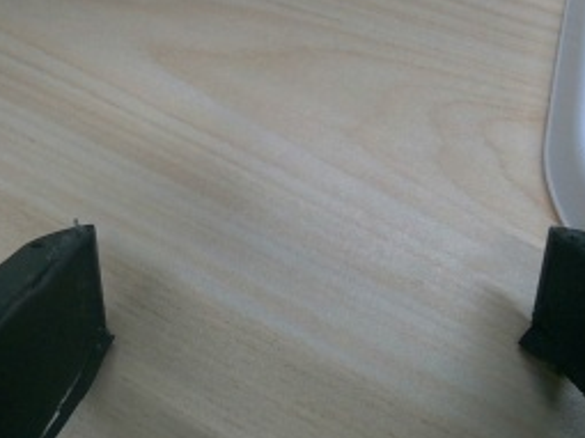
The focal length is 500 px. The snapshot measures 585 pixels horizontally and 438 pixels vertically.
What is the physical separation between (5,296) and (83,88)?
0.085 m

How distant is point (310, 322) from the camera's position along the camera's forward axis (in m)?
0.101

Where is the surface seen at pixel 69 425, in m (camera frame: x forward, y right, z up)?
(0.090, -0.041, -0.038)

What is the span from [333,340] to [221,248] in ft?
0.100

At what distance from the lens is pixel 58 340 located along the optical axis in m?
0.066

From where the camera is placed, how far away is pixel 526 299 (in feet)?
0.342

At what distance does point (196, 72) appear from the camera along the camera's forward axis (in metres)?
0.131

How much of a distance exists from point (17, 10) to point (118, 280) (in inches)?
3.66

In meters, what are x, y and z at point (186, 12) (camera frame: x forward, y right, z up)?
(0.141, -0.030, 0.059)

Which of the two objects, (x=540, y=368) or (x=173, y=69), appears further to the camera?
(x=173, y=69)

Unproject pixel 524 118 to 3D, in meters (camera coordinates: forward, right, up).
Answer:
(0.127, 0.058, 0.025)

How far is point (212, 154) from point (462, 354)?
70mm

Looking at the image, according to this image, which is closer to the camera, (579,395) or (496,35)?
(579,395)

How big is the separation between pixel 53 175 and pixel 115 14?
2.17 inches

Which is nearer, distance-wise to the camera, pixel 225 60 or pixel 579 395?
pixel 579 395

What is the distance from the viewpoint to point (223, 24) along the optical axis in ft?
0.458

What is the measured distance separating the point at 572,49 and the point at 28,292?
136 mm

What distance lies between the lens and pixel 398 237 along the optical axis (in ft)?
0.361

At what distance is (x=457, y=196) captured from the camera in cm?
11.5

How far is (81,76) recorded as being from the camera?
129mm

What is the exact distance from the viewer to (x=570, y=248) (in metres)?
0.080
